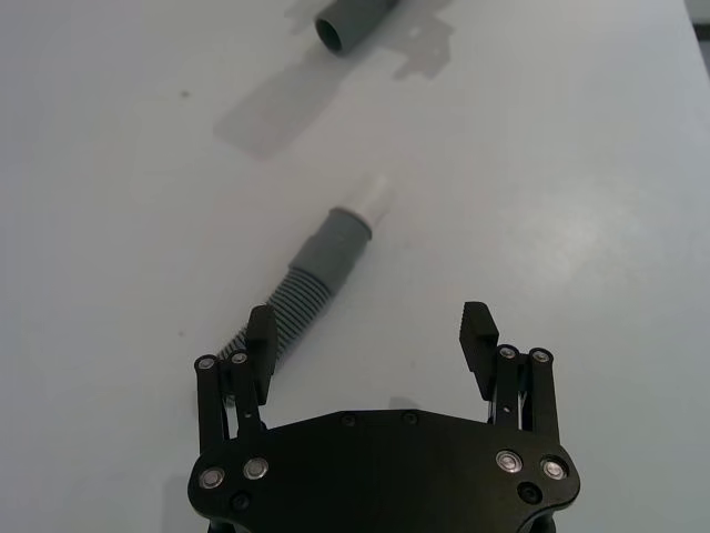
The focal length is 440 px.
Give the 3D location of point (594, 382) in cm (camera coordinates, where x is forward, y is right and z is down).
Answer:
(19.1, 10.4, 5.4)

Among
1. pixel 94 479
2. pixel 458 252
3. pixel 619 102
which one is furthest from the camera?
pixel 619 102

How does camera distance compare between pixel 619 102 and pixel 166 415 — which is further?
pixel 619 102

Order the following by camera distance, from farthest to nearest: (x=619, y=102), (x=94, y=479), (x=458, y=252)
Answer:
(x=619, y=102)
(x=458, y=252)
(x=94, y=479)

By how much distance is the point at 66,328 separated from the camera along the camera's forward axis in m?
0.195

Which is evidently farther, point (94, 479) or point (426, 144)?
point (426, 144)

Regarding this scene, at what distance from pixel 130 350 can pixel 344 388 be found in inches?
3.76

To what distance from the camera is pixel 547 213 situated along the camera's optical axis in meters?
0.243

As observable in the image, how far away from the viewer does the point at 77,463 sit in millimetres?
166

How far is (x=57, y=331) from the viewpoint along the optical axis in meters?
0.194

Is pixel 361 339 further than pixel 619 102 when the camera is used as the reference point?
No

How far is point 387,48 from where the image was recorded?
31.6cm

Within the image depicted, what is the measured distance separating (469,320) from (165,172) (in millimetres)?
188

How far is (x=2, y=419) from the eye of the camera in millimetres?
174

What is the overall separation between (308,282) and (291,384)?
0.146 ft

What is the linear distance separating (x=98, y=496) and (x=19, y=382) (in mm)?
62

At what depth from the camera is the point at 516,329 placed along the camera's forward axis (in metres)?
0.204

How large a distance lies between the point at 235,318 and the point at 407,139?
0.150 metres

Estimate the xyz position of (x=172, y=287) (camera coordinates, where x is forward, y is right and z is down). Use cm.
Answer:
(20.8, -8.8, 1.3)

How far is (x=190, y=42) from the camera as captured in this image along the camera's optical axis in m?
0.312

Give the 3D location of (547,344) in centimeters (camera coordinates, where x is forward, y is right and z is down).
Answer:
(20.0, 8.7, 3.9)

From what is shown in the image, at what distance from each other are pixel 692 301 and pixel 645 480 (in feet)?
0.308

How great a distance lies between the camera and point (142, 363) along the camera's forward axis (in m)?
0.188
